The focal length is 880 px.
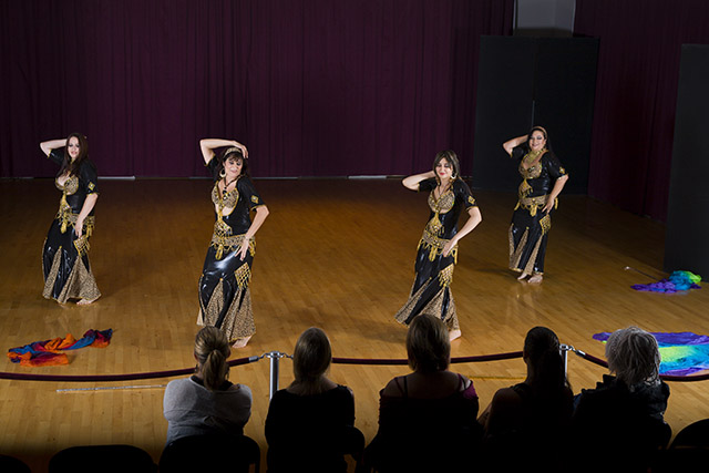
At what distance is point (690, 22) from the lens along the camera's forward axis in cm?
1075

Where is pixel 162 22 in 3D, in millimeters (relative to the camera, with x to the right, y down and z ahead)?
(-2992, -3328, 13648)

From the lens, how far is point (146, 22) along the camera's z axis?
13578 millimetres

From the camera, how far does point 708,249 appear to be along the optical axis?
8234mm

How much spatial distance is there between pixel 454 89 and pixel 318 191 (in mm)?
3350

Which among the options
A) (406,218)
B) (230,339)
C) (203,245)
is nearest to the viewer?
(230,339)

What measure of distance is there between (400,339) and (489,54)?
7.88 m

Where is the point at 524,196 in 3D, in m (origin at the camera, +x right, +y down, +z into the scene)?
(1.60, -0.38, 8.27)

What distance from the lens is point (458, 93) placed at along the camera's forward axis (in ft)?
49.5

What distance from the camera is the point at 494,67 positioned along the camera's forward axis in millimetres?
13320

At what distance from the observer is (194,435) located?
3246 millimetres

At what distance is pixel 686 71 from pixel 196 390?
6278 millimetres

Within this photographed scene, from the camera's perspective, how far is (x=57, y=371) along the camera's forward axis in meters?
5.65

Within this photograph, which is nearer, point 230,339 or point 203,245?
point 230,339

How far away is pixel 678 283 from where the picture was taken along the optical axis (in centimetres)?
807

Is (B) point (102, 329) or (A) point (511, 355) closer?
(A) point (511, 355)

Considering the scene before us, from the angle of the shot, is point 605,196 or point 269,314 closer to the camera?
point 269,314

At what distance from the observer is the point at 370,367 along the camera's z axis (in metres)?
5.93

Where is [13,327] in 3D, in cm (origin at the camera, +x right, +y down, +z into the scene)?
(-252, 67, 649)

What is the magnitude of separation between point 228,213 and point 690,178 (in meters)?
4.69

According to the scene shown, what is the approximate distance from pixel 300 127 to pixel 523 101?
3722mm

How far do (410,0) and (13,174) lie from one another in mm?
6939

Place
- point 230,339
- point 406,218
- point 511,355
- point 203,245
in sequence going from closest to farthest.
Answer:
1. point 511,355
2. point 230,339
3. point 203,245
4. point 406,218
